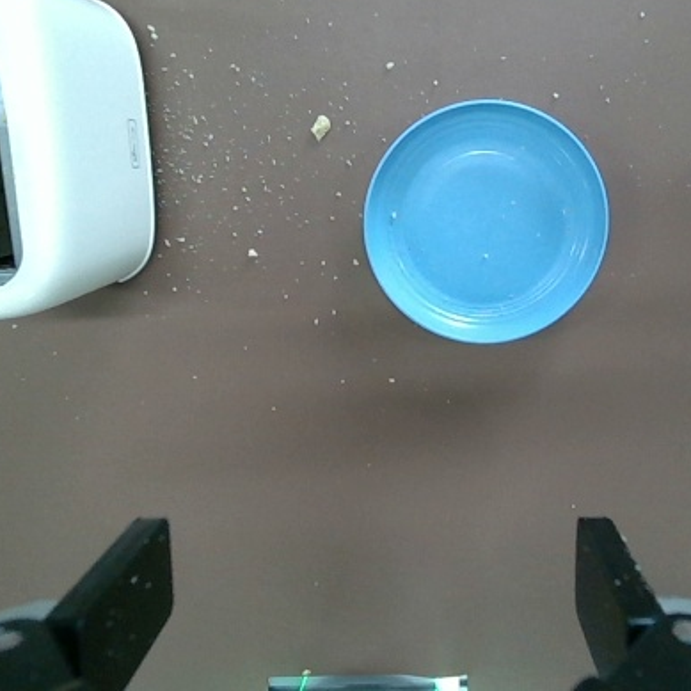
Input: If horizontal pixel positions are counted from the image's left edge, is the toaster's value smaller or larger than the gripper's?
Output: smaller
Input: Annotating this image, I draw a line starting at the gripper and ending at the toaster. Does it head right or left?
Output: left
